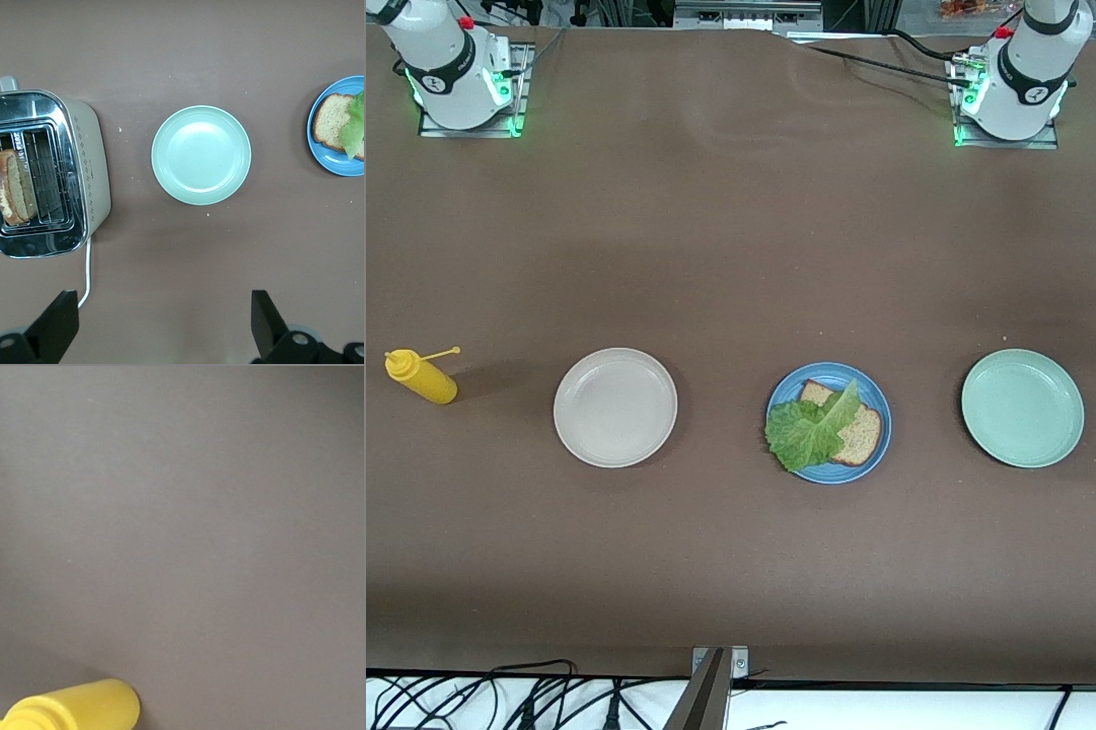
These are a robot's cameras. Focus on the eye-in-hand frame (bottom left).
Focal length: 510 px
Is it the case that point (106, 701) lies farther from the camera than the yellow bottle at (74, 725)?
yes
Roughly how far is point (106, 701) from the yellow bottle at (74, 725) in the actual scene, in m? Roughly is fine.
0.07 meters
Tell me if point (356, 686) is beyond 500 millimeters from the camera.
no
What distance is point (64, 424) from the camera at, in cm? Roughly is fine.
46 centimeters
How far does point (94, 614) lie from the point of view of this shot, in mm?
420 millimeters
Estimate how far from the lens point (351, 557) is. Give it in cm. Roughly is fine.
39 centimeters
